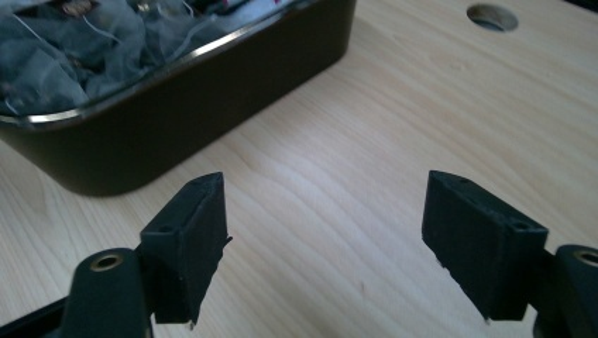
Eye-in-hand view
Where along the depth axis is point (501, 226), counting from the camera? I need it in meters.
0.068 meters
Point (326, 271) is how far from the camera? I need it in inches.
6.4 inches
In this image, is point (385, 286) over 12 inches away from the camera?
No
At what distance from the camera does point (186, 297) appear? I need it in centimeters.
6.9 centimeters
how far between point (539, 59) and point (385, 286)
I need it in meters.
0.255 meters
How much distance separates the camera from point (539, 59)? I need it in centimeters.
26.9 centimeters
